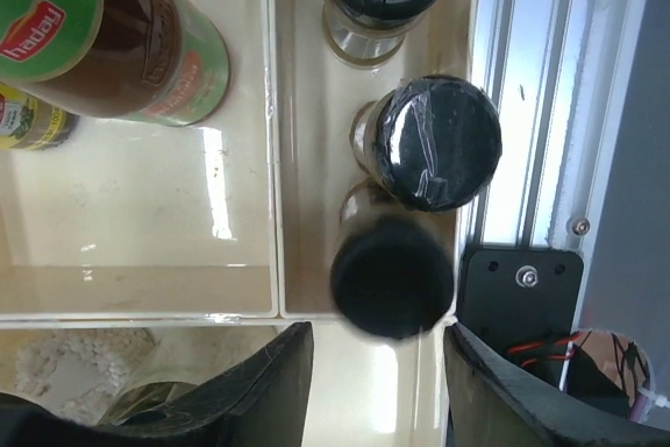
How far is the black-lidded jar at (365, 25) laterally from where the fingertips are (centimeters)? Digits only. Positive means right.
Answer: -0.4
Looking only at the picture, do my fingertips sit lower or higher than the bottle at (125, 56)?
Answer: lower
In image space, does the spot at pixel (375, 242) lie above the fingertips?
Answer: yes
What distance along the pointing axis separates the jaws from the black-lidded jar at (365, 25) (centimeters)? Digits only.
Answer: 7.8
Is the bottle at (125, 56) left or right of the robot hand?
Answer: left
